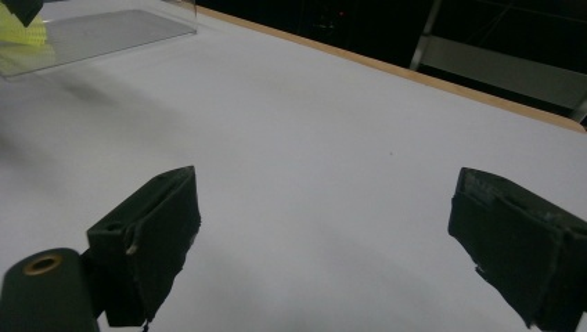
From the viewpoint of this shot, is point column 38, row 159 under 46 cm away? Yep
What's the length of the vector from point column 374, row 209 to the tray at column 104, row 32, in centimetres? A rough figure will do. 44
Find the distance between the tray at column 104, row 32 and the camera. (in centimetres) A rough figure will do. 42
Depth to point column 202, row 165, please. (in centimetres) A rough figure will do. 23
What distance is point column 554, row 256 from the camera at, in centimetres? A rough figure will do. 6
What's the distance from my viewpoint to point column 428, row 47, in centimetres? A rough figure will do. 147
